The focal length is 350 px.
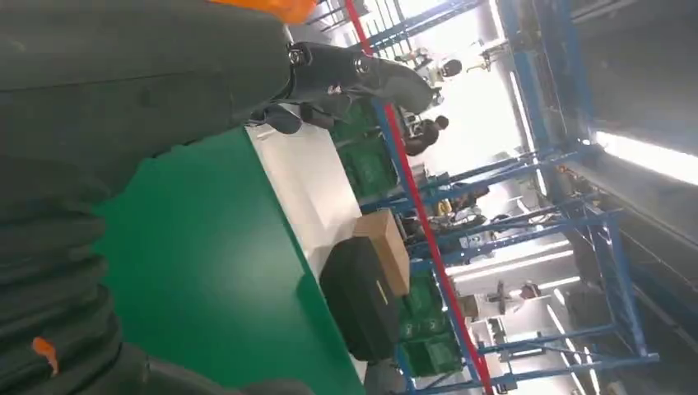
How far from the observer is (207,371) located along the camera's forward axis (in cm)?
41.9
